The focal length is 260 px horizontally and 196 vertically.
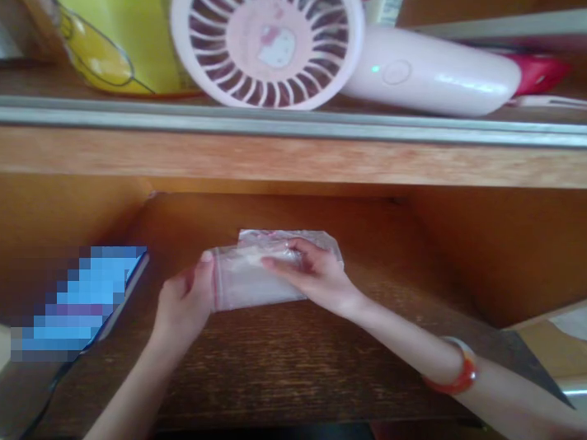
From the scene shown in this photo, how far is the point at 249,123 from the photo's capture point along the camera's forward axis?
0.09 m

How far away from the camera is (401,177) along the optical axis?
108 millimetres

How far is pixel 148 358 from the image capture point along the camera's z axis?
23.7cm

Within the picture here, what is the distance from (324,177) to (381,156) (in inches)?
0.96

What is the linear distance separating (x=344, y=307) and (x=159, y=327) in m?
0.17

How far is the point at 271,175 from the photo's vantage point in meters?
0.10

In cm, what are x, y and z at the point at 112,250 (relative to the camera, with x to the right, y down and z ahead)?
(-23.3, 5.1, 34.4)

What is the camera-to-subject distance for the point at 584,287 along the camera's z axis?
0.849ft

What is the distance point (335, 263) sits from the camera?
29.1 cm

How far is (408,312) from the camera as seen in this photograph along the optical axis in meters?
0.38

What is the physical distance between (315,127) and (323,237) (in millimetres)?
403

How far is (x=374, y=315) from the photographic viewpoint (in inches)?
10.53

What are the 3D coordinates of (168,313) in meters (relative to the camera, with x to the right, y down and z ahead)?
(-0.119, 0.117, 0.261)

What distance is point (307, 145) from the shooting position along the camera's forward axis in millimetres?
94

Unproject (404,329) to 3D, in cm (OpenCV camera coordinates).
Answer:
(10.8, 13.9, 26.7)
